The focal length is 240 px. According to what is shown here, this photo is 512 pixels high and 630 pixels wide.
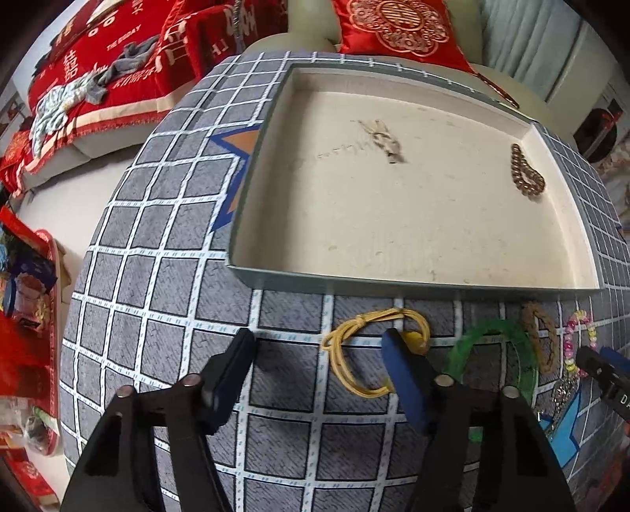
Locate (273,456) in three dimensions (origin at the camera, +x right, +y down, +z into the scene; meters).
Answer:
(-0.024, 0.101, 0.101)

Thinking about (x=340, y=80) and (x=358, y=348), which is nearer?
(x=358, y=348)

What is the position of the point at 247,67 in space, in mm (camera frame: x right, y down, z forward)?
(-97, -276, 237)

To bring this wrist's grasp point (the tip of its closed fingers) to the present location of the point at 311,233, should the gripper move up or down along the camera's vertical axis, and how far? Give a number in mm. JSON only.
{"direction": "up", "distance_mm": 56}

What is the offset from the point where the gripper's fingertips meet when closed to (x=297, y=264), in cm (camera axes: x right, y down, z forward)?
(-1.1, -3.8, 0.5)

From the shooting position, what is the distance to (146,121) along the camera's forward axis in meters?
0.619

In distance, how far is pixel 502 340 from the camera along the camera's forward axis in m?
0.120

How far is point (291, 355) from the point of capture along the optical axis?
0.121 meters

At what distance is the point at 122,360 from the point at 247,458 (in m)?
0.105

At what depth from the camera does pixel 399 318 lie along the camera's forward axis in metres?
0.127

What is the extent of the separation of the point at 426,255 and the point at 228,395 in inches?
5.04

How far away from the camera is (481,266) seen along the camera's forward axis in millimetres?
134

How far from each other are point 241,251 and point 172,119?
209 mm

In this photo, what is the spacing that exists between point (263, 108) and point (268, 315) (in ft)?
0.630

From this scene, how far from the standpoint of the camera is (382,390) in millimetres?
113

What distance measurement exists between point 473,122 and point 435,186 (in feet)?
0.461

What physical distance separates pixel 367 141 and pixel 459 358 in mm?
165

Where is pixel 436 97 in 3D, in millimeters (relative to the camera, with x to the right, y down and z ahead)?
(123, -179, 183)

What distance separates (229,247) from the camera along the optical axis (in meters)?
0.103

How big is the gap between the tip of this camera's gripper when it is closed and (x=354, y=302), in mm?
26

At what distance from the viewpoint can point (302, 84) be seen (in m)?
0.190

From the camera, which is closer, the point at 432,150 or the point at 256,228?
the point at 256,228

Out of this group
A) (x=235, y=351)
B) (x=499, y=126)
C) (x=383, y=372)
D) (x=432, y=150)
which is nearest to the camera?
(x=235, y=351)

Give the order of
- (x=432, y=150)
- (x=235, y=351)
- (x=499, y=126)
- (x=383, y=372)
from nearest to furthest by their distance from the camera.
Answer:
(x=235, y=351) < (x=383, y=372) < (x=432, y=150) < (x=499, y=126)

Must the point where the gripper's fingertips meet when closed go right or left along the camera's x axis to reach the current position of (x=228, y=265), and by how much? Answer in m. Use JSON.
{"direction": "left", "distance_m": 0.039}

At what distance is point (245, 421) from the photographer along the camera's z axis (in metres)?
0.108

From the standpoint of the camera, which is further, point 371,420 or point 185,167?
point 185,167
